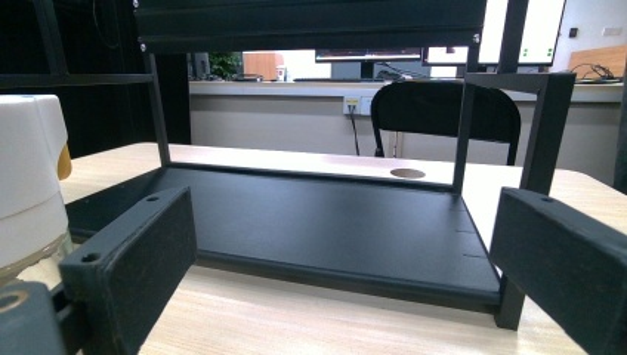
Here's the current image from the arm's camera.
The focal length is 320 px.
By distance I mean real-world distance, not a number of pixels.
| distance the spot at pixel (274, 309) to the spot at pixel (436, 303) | 10.2 centimeters. |
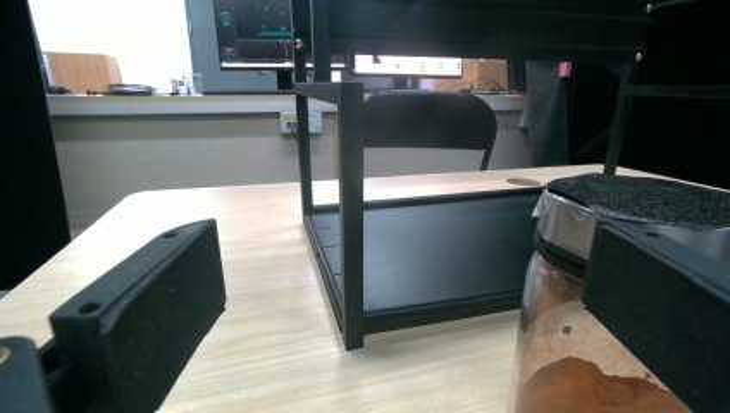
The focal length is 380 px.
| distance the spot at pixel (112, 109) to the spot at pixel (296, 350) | 151.2 centimeters. |
